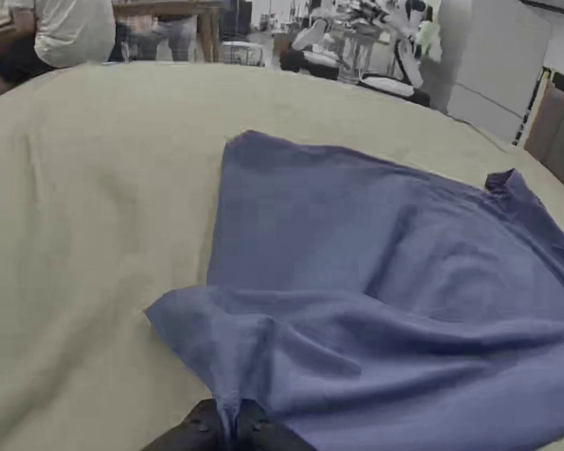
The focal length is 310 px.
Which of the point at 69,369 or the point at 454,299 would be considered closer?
the point at 69,369

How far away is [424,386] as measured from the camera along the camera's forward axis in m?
0.16

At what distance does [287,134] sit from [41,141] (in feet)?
1.18

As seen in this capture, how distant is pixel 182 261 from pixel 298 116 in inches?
16.21

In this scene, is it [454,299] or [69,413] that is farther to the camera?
[454,299]

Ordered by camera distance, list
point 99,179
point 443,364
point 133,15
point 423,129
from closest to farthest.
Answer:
1. point 443,364
2. point 99,179
3. point 423,129
4. point 133,15

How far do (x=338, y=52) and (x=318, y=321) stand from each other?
13.359ft

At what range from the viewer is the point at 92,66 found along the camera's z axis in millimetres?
869

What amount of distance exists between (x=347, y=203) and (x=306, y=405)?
0.20 meters

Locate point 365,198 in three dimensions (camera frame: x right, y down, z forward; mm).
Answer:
(85, -29, 309)

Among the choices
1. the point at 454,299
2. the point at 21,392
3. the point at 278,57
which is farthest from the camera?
the point at 278,57

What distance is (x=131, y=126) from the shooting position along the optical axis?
398mm

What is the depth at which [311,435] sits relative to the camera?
133 millimetres

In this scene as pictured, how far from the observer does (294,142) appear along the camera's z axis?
0.42 meters

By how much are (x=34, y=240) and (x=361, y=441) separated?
270mm

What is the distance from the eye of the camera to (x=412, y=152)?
523 mm

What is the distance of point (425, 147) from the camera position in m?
0.58

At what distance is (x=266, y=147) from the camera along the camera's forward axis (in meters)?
0.37

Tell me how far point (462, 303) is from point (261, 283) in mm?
171

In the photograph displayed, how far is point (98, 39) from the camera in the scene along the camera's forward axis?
111.3 centimetres

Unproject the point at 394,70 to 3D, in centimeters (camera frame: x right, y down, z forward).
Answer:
(128.4, -172.4, 304.8)

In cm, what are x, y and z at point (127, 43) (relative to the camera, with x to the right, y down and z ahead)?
(-119.3, -159.3, 208.9)

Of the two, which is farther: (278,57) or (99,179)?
(278,57)
